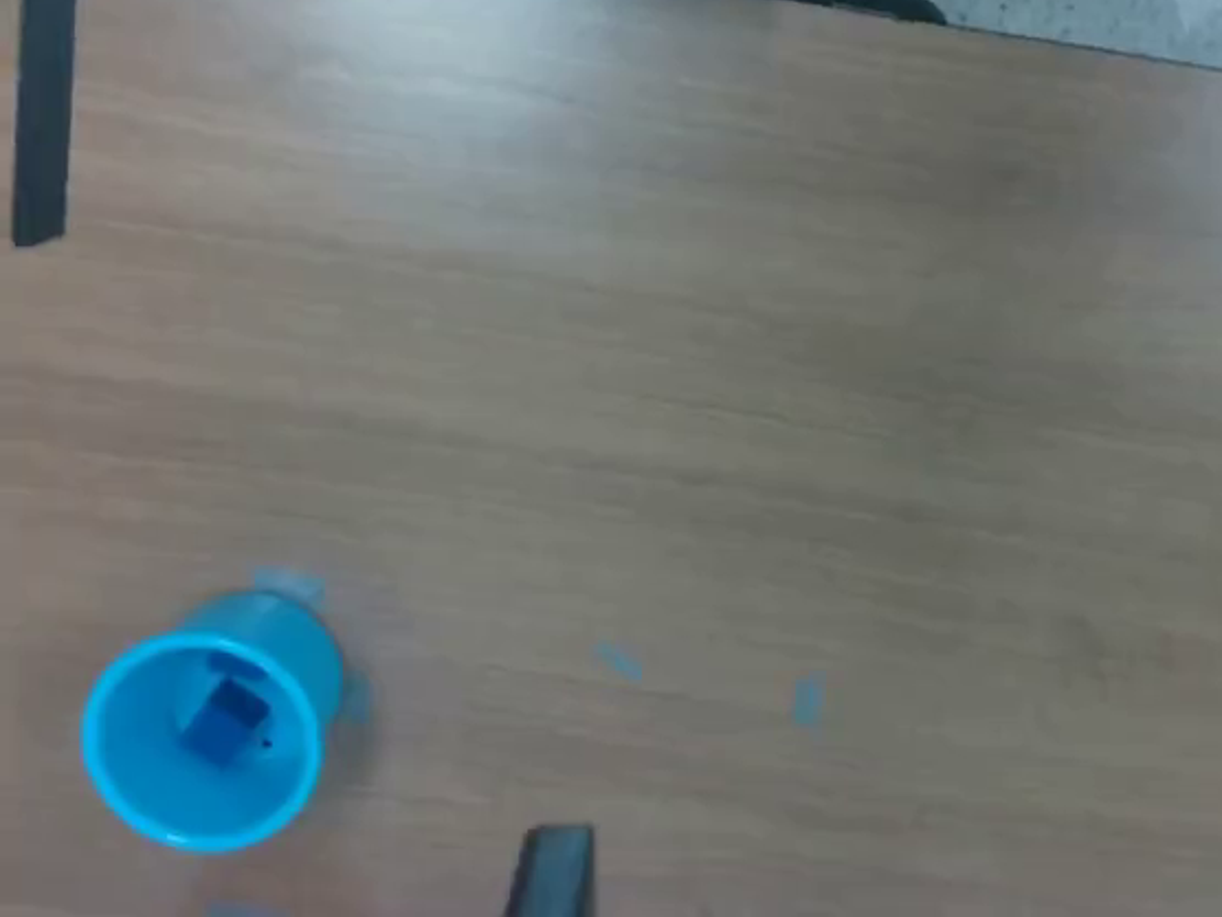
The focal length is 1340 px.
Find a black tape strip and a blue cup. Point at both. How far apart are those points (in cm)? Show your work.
Black tape strip: pixel (36, 108), depth: about 57.9 cm
Blue cup: pixel (207, 720), depth: about 61.8 cm
Gap across the image: about 27.7 cm
Depth gap = 61.8 - 57.9 = 3.9 cm
Distance = sqrt(gap across the image^2 + depth gap^2) = sqrt(27.7^2 + 3.9^2) = 28.0 cm
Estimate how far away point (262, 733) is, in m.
0.642
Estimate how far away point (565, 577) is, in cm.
63.2
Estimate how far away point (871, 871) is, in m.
0.669
